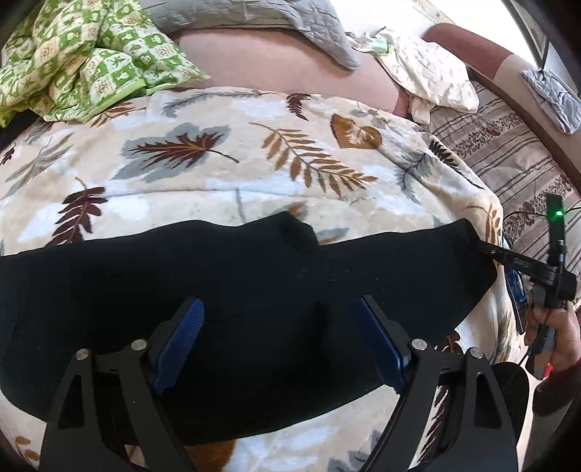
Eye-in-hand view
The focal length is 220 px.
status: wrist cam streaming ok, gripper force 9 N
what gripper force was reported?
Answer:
9 N
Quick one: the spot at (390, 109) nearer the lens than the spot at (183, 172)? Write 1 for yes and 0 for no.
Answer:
0
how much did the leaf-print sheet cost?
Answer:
I can't tell what the sheet cost from a photo.
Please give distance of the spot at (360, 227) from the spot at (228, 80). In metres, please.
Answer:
Approx. 0.451 m.
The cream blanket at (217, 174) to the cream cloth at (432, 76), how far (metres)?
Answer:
Approx. 0.704 m.
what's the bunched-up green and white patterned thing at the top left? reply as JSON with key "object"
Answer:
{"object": "cloth"}
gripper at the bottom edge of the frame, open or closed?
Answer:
Open
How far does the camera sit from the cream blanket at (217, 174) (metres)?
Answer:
Approx. 0.222 m.
